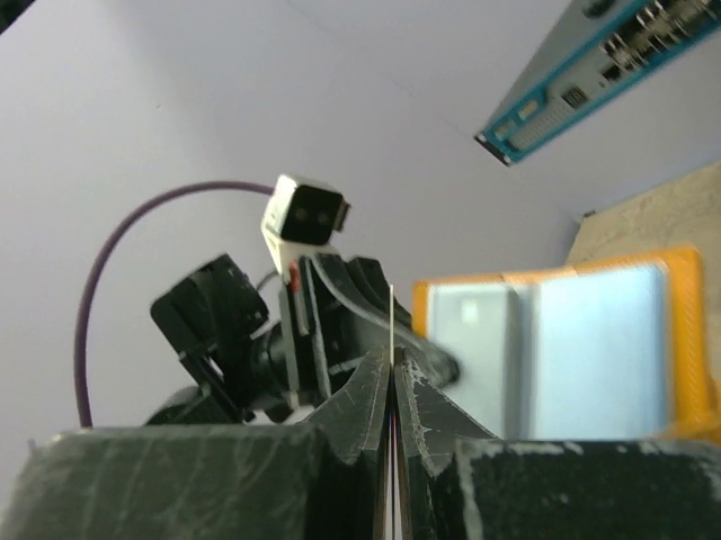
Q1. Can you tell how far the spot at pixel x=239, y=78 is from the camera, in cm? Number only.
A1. 77.6

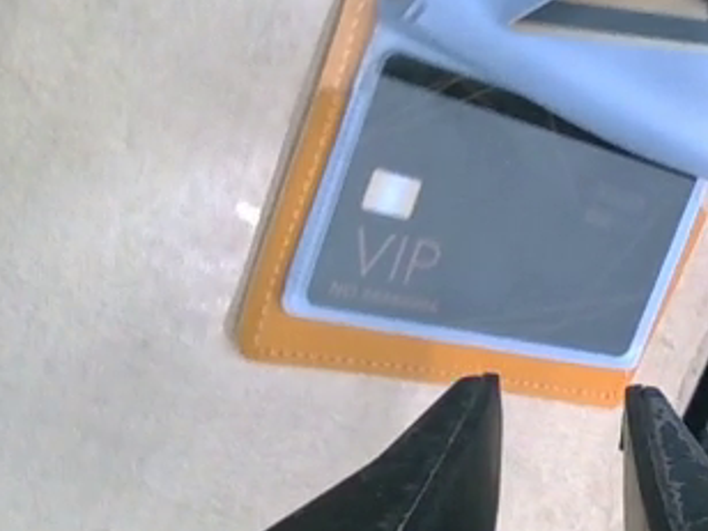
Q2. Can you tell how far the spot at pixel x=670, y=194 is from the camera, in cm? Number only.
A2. 22.6

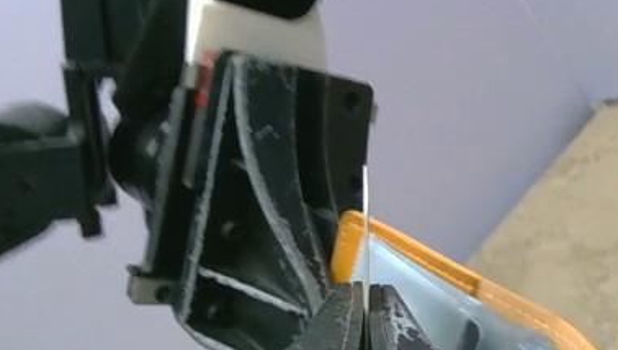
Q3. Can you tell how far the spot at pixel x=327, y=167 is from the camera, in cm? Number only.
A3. 24.8

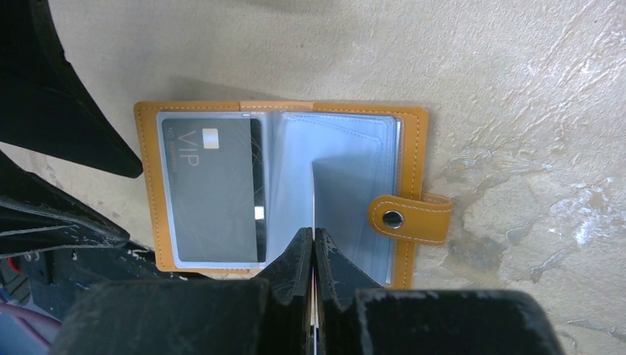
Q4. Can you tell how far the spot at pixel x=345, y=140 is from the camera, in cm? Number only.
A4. 16.4

